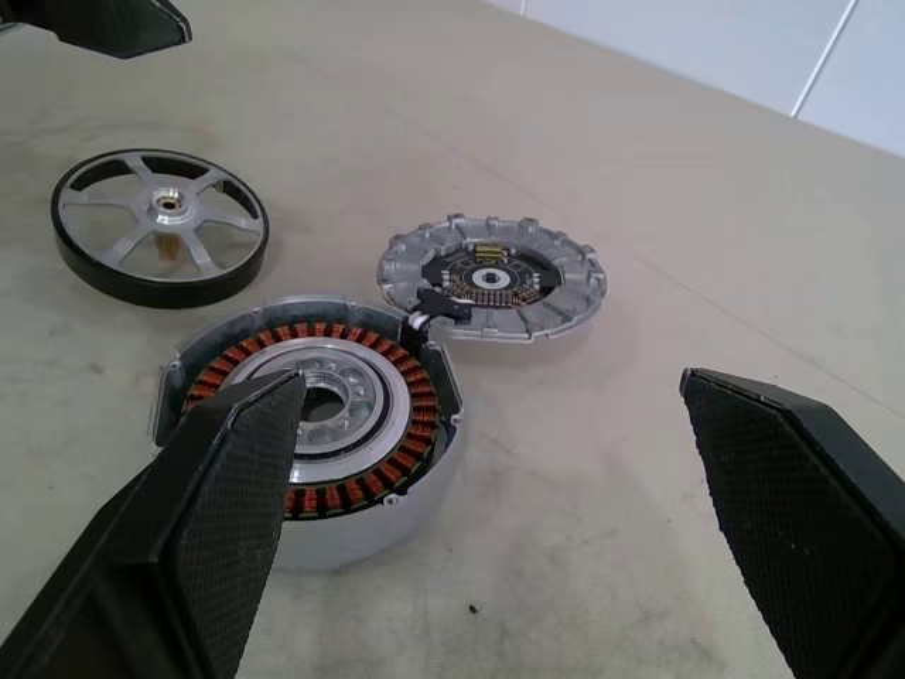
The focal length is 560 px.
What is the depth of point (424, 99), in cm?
44.1
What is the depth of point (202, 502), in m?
0.063
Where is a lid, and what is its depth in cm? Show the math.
Position in the image: (495, 279)
Endpoints: (378, 274), (605, 283)
Size in pixels = √((605 − 378)² + (283 − 274)²) = 227 px
Real size ≈ 9.0 cm
Distance = focal length × real size ÷ size in pixels = 560 × 9.0 ÷ 227 = 22.2 cm
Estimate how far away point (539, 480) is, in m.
0.187
